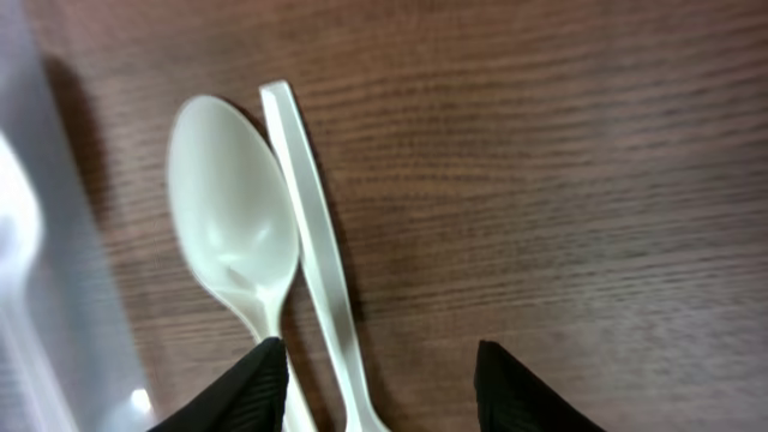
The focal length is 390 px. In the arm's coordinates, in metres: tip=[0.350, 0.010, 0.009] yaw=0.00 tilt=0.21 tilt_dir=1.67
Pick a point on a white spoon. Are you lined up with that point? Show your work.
White spoon: at (228, 192)
Going straight down, the gripper lands at: (381, 313)
Gap right in the image ≈ -0.044 m
Gap up in the image ≈ 0.036 m
Image right, in the arm's axes = (cos(yaw), sin(yaw)) = (cos(0.00), sin(0.00)) = (1.000, 0.000)
Image up, in the arm's axes = (-sin(yaw), cos(yaw)) = (0.000, 1.000)
Move = gap right × image right + gap up × image up = -0.044 × (1.000, 0.000) + 0.036 × (0.000, 1.000) = (-0.044, 0.036) m
Target = tip + move = (0.350, 0.010) + (-0.044, 0.036) = (0.306, 0.046) m
Length of the move = √((-0.044)² + 0.036²) = 0.057 m
Lined up (within 0.02 m)? 0.057 ≥ 0.02, so no
